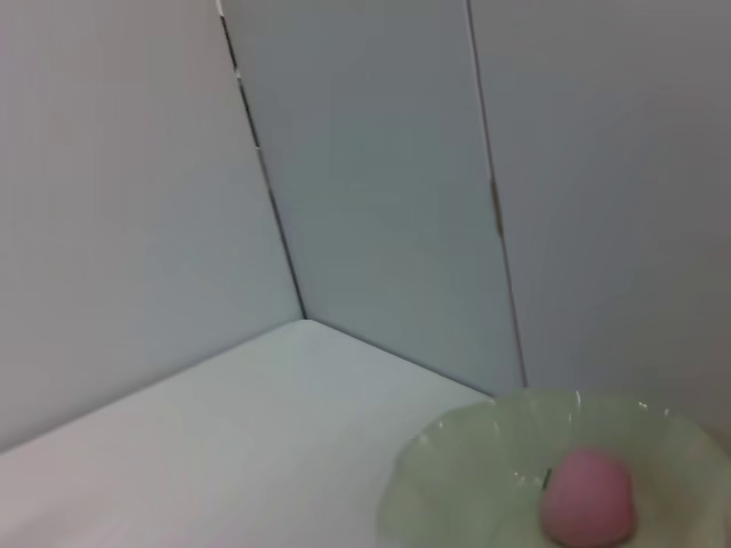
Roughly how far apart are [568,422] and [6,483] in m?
0.540

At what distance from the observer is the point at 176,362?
33.37 inches

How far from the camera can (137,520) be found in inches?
23.02

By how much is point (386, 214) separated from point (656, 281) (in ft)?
0.932

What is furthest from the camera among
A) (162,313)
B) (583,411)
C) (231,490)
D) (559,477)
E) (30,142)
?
(162,313)

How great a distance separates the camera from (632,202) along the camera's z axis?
17.32 inches

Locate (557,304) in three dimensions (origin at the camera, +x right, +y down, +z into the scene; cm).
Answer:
(14.0, 2.2, 52.7)

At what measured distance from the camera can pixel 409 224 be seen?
0.644 m

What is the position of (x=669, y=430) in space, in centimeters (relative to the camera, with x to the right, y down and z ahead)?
(19.6, 10.2, 46.1)

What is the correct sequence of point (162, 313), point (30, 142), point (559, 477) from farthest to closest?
1. point (162, 313)
2. point (30, 142)
3. point (559, 477)

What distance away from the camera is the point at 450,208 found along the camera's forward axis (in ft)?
1.923

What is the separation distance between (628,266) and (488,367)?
20.1 cm

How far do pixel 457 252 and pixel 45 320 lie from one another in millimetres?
461

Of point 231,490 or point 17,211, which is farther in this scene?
point 17,211

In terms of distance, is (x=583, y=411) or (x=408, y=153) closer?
(x=583, y=411)

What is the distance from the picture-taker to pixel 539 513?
46.7cm

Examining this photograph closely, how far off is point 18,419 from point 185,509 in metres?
0.296

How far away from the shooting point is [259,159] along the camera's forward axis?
84.7 cm

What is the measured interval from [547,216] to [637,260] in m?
0.074

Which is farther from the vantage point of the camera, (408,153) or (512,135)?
(408,153)

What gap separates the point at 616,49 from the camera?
1.341ft

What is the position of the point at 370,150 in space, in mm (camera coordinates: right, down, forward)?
(-3, -119, 651)

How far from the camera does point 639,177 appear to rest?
0.428 meters
